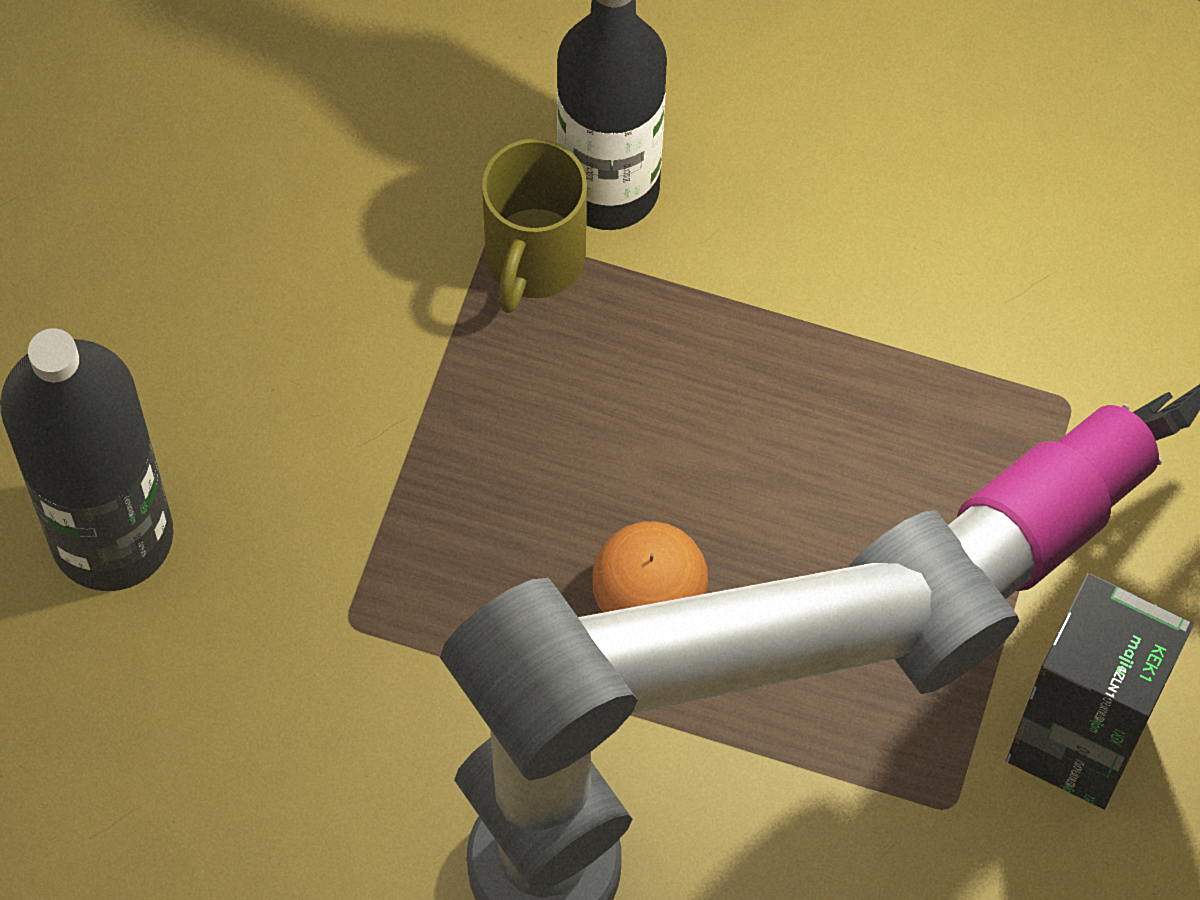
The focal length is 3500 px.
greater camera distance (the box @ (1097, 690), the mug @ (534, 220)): the mug
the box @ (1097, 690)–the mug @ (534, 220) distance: 2.0 ft
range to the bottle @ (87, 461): 7.4 ft
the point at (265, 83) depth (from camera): 8.6 ft
